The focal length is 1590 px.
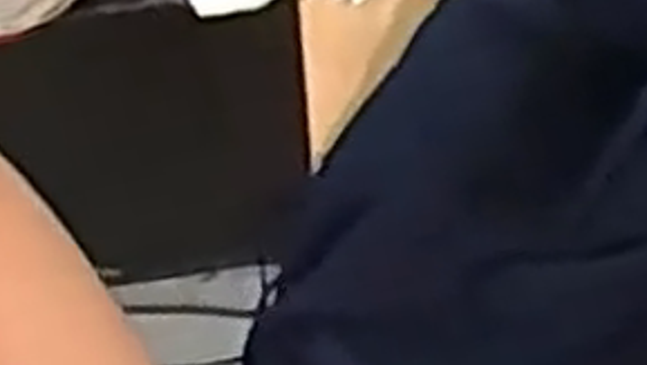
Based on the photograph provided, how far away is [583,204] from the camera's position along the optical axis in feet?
1.620

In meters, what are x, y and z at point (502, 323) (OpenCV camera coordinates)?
(0.055, 0.043, 0.487)

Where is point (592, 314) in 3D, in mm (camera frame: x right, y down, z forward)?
(81, 40, 483)

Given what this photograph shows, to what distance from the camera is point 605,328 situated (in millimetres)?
482

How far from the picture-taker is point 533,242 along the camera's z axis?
1.615 ft

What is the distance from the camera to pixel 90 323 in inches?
17.51

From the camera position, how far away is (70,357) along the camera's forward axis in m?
0.440

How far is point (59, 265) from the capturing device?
17.37 inches

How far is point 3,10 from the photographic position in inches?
41.68

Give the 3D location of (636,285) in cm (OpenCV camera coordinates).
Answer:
(9.5, 3.1, 48.2)

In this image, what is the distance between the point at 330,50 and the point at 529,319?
17.3 cm

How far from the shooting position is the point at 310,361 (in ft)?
1.613

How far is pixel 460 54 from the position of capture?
1.944 feet
